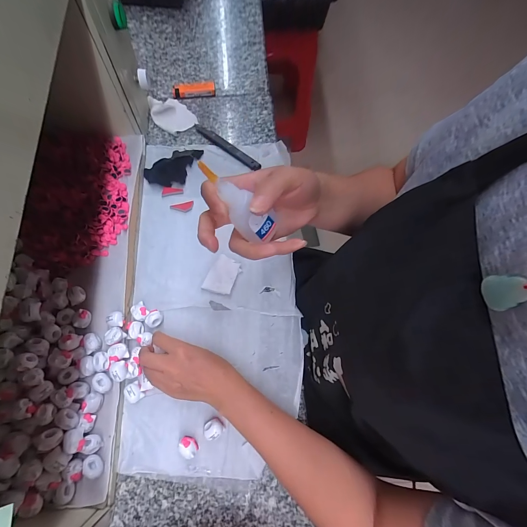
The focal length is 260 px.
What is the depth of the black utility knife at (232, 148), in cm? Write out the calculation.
Edge pixels: (194, 125), (259, 169)
True size parallel to the image plane ~ 13.4 cm
Size in pixels = sqrt((259 - 194)**2 + (169 - 125)**2) = 78 px
Distance from the camera = focal length * true size / size in pixels = 260 * 13.4 / 78 = 44.7 cm
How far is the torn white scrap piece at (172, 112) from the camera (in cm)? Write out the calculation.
Edge pixels: (147, 96), (194, 126)
True size parallel to the image plane ~ 9.9 cm
Size in pixels = sqrt((194 - 147)**2 + (126 - 96)**2) = 56 px
Distance from the camera = focal length * true size / size in pixels = 260 * 9.9 / 56 = 46.0 cm
